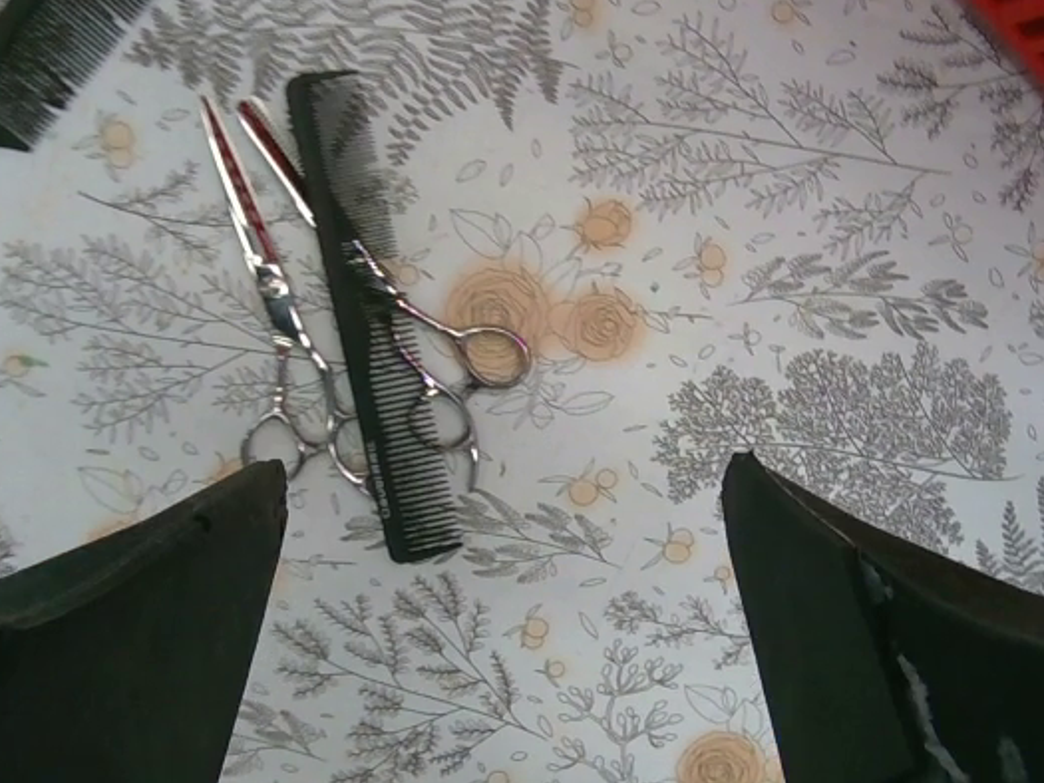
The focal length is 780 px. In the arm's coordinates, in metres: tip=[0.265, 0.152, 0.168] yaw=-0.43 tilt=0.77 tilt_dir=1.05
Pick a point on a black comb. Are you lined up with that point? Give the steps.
Black comb: at (327, 106)
Where the gripper would land if it went straight down: (473, 384)
Offset right in the picture ≈ -0.053 m
Offset up in the picture ≈ 0.103 m
Picture right, in the arm's axes = (cos(yaw), sin(yaw)) = (cos(-0.43), sin(-0.43)) = (0.909, -0.417)
Picture up, in the arm's axes = (-sin(yaw), cos(yaw)) = (0.417, 0.909)
Move = offset right × picture right + offset up × picture up = -0.053 × (0.909, -0.417) + 0.103 × (0.417, 0.909) = (-0.005, 0.116) m
Goal = tip + move = (0.265, 0.152) + (-0.005, 0.116) = (0.260, 0.268) m
Length of the move = √((-0.005)² + 0.116²) = 0.116 m
Lined up (within 0.02 m)? 0.116 ≥ 0.02, so no
